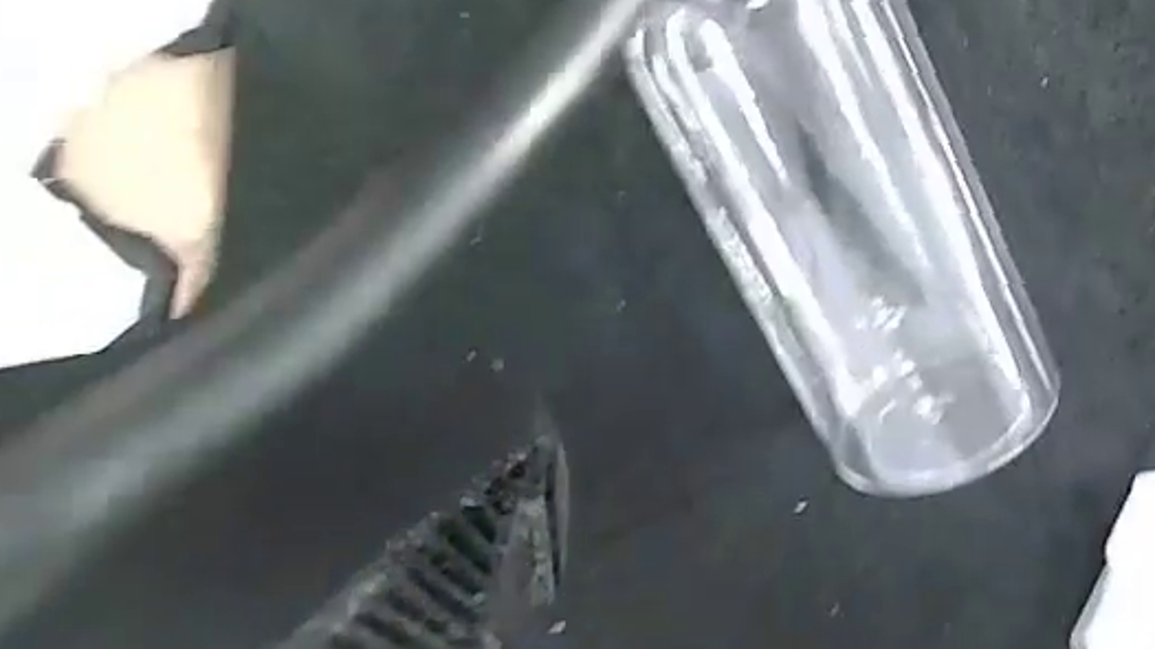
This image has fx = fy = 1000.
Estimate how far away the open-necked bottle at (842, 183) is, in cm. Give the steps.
Physical size ≈ 4.8 cm
Opposite edges: (719, 245), (955, 127)
Apparent size = √((955 - 719)² + (245 - 127)²) = 264 px
Distance from the camera = focal length · physical size / apparent size = 1000 · 4.8 / 264 = 18.2 cm
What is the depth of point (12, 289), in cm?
17.6
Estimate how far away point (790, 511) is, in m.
0.21
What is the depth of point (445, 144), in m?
0.18
